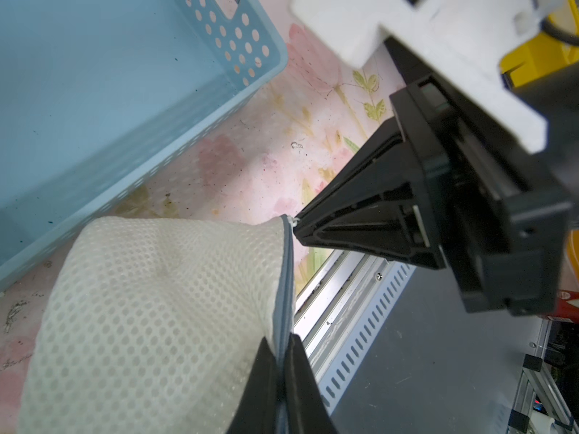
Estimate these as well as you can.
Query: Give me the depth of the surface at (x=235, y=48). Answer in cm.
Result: 24.6
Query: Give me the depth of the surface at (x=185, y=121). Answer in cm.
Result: 24.7
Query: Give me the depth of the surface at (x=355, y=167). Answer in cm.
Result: 12.8
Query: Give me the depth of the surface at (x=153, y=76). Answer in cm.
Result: 23.5
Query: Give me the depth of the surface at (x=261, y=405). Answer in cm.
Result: 6.4
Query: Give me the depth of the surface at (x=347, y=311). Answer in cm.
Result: 33.5
